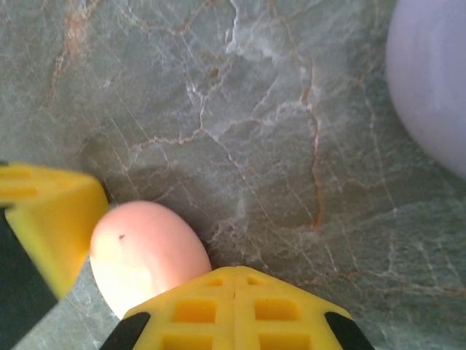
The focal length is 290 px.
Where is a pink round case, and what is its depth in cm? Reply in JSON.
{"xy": [146, 251], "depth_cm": 8.2}
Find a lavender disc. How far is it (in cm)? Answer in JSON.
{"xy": [433, 81], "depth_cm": 4.1}
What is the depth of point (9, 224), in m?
0.076
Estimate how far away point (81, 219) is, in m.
0.100
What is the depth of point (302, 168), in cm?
7.4
